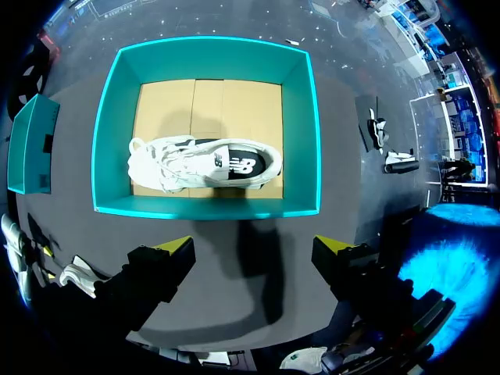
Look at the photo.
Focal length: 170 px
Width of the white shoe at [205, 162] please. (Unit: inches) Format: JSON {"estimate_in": 2.8}
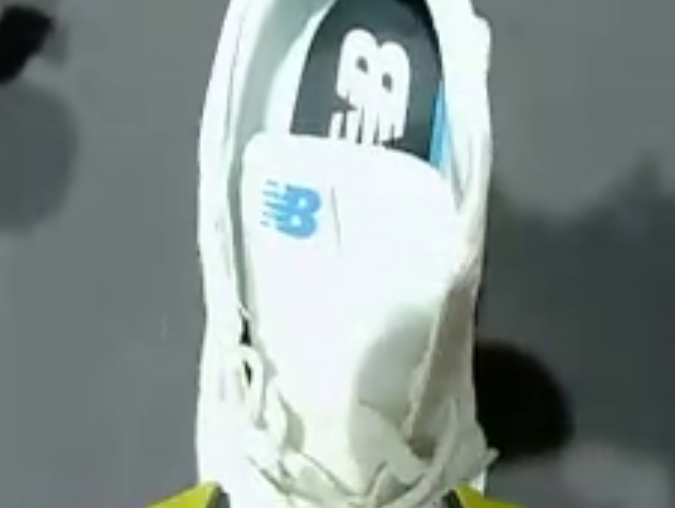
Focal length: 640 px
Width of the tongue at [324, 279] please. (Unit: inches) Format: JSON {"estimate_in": 2.1}
